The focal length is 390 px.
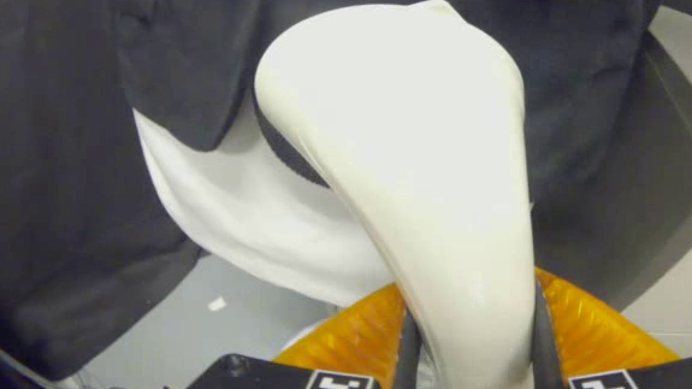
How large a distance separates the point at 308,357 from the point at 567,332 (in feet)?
0.231

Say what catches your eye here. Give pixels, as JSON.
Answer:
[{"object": "steamer handle", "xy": [436, 189]}]

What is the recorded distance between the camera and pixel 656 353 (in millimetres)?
69

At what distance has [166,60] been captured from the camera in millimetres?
233

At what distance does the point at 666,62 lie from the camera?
0.136 m

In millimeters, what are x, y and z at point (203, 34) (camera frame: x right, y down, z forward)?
(-90, -98, 203)

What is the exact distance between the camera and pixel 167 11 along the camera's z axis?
209 millimetres

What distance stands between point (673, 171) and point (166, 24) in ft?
0.962

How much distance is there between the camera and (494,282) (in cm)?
10.8

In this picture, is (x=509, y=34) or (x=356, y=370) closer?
(x=356, y=370)

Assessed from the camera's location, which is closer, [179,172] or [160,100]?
[160,100]

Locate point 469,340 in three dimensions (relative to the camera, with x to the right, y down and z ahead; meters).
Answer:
(0.032, 0.050, 0.105)

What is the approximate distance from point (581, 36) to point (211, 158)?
0.880 feet

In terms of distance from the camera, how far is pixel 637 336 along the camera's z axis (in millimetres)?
79

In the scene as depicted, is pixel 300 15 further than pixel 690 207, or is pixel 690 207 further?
pixel 300 15

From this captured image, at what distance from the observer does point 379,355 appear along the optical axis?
0.319 feet

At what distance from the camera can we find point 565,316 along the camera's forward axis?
10.0 centimetres
